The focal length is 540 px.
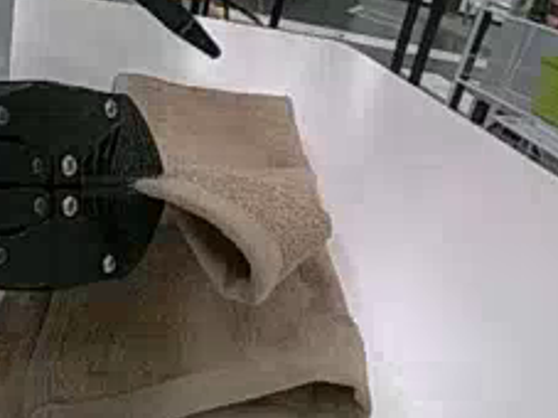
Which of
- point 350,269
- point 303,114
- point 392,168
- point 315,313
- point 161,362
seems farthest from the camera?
point 303,114

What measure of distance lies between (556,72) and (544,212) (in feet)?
4.175

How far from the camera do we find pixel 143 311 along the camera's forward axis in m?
0.275

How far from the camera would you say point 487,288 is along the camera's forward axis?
0.371 metres

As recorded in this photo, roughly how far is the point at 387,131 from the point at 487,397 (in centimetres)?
40.7

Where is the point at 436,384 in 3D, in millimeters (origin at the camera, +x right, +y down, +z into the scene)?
(84, 93, 279)

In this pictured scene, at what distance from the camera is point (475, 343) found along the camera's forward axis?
1.033 feet

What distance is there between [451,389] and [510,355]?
0.059m

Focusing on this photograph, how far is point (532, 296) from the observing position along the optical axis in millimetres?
374

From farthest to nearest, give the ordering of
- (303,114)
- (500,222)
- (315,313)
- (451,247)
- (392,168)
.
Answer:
1. (303,114)
2. (392,168)
3. (500,222)
4. (451,247)
5. (315,313)

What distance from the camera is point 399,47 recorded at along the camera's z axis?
2276 mm

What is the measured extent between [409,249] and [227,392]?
20.5 cm

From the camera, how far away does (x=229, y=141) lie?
17.26 inches

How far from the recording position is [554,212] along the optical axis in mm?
522

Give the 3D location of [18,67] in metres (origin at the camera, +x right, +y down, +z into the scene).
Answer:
(-0.252, -0.139, 0.545)

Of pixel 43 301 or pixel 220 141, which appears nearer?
pixel 43 301

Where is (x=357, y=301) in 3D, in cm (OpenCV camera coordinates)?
(4.9, 5.7, 33.0)

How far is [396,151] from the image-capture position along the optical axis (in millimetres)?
583

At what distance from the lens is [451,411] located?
265 millimetres

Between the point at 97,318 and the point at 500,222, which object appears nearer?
the point at 97,318

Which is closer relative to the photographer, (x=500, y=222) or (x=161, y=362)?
(x=161, y=362)

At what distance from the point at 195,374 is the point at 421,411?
0.365 ft

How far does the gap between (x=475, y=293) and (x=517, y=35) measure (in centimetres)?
226.4
